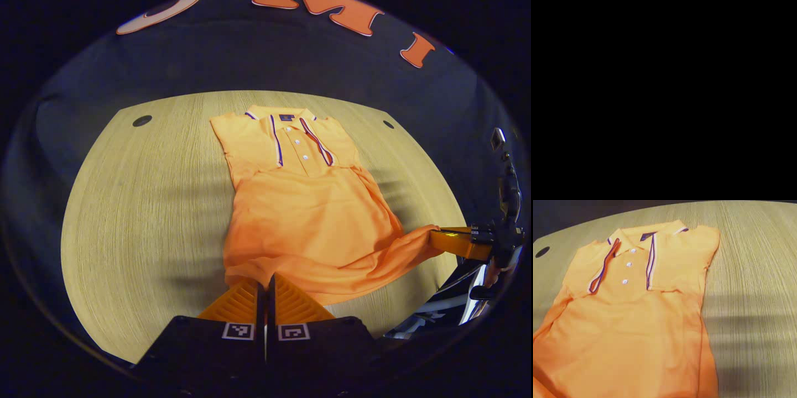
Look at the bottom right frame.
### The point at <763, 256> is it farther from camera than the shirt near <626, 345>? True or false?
true

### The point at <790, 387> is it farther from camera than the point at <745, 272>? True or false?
false

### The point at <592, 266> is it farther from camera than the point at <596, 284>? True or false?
true

